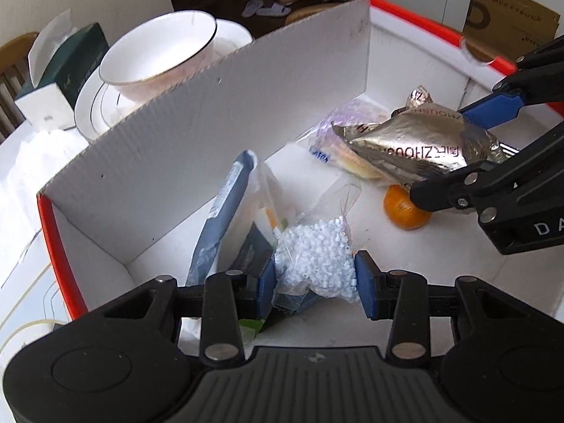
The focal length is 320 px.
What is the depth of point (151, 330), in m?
0.062
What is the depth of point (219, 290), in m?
0.089
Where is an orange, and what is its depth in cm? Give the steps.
Pixel: (408, 217)
Edge pixels: (385, 193), (421, 226)
Apparent size = sqrt((421 - 385)**2 + (226 - 193)**2) = 49 px
Real size ~ 3.6 cm
Distance from the camera = focal length * real size / apparent size = 320 * 3.6 / 49 = 23.5 cm
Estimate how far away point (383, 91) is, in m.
0.293
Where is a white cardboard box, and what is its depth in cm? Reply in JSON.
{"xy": [123, 213], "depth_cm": 18.7}
